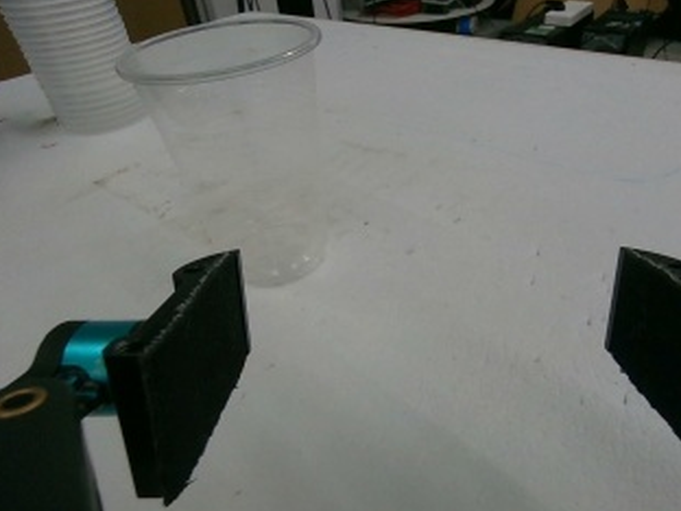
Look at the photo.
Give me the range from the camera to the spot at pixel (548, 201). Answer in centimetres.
approx. 23.1 centimetres
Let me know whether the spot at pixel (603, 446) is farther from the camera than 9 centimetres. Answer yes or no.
yes
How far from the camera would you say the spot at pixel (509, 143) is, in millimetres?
approx. 284 millimetres
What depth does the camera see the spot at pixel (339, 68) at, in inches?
approx. 17.0 inches
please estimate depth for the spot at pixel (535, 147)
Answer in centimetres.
approx. 27.6 centimetres
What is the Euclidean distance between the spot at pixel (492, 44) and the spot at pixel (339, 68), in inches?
approx. 5.8 inches
